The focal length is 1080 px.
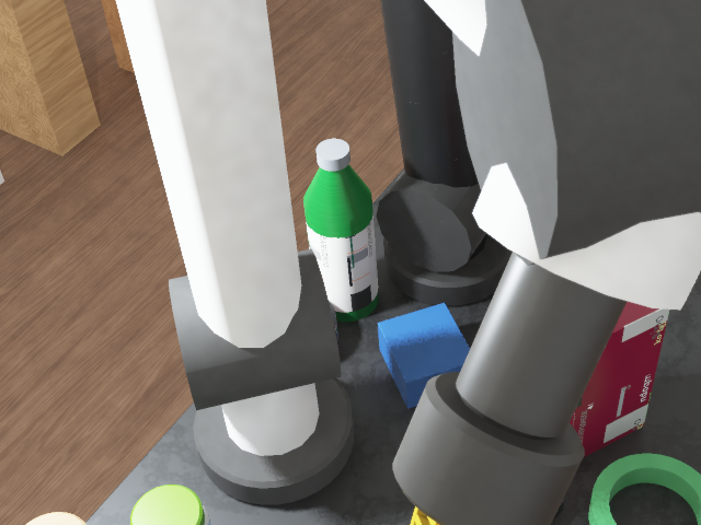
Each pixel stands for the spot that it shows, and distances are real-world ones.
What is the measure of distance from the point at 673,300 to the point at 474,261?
713 millimetres

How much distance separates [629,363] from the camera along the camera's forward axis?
0.884 metres

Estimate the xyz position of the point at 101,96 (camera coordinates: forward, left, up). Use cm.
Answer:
(286.7, 66.1, 44.0)

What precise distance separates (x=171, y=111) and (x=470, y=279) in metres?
0.499

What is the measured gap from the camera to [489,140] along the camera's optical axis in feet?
1.284

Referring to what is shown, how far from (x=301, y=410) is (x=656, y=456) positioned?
0.308 m

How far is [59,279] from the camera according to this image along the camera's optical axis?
7.890 ft

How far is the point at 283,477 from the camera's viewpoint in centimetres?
92.1

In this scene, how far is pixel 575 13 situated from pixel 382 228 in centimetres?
74.4

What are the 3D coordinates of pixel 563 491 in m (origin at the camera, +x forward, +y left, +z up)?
(0.404, -0.080, -0.086)

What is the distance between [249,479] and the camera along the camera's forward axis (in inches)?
36.30

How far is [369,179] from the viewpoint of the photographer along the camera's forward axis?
8.428 feet

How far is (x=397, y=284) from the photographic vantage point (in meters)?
1.105

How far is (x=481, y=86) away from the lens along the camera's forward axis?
1.267 feet

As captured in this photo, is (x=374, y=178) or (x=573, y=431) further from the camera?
(x=374, y=178)

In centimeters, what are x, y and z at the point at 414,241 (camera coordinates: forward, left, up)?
(105.2, -6.3, 2.1)

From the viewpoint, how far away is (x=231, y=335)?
814mm

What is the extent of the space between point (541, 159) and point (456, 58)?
0.298 ft
